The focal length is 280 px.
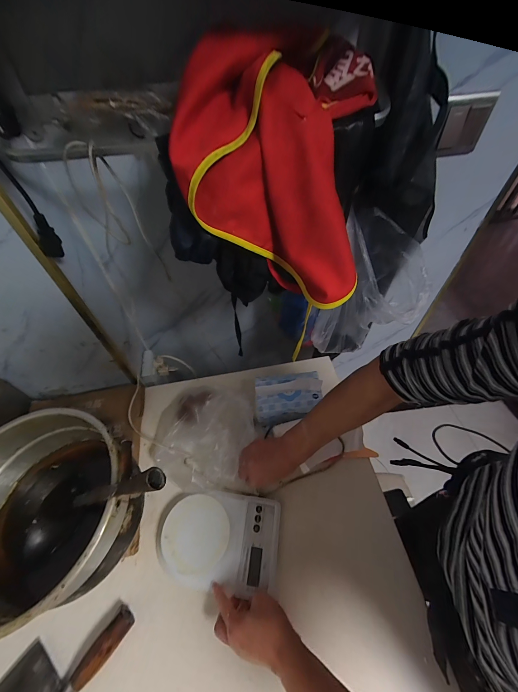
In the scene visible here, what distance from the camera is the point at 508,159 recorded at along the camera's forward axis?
54.2 centimetres

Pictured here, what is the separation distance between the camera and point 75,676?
15.29 inches

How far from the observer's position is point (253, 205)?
0.367 metres

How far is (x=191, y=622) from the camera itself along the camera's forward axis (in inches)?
17.48

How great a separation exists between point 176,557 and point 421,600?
395 millimetres

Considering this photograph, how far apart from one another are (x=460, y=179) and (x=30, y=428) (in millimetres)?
922

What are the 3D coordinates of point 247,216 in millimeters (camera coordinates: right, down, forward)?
(-16, -171, 373)

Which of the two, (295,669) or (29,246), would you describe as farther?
(29,246)

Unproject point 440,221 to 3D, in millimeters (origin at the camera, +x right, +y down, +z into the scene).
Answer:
(406, -279, 626)

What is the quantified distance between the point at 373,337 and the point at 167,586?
2.708ft

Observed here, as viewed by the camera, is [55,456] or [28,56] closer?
[28,56]

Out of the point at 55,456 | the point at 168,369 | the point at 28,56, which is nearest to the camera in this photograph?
the point at 28,56

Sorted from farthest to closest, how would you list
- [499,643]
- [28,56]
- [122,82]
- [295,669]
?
1. [122,82]
2. [28,56]
3. [295,669]
4. [499,643]

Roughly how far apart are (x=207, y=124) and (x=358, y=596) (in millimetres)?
713

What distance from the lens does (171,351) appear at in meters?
0.861

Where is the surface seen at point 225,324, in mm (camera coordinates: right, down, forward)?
(-98, -62, 814)

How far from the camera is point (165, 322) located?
766 millimetres

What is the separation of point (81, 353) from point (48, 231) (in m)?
0.289

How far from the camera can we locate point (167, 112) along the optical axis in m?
0.387

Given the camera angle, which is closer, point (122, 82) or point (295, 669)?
point (295, 669)

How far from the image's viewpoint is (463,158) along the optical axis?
51.6 centimetres

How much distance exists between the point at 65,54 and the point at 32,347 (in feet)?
1.577

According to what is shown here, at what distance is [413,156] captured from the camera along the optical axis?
450 millimetres
